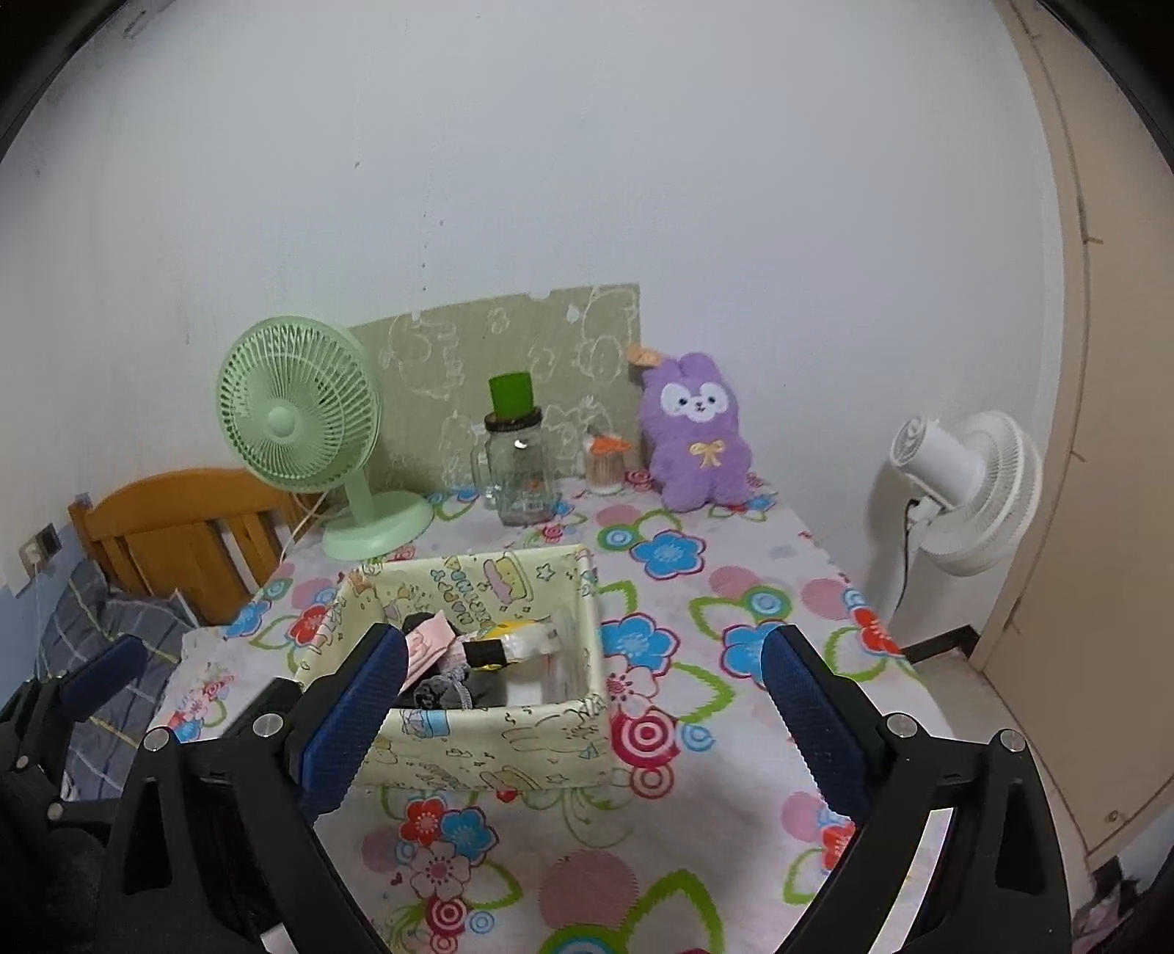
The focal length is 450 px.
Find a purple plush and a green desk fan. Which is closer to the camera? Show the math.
Purple plush: pixel (698, 465), depth ≈ 54.1 cm
Green desk fan: pixel (299, 409), depth ≈ 40.1 cm
Compare the depths: 40.1 < 54.1
Answer: green desk fan
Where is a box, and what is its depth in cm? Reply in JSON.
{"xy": [556, 743], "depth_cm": 22.0}
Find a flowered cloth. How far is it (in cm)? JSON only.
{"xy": [711, 836], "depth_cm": 21.0}
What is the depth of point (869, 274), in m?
0.559
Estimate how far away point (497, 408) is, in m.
0.518
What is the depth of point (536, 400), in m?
0.645
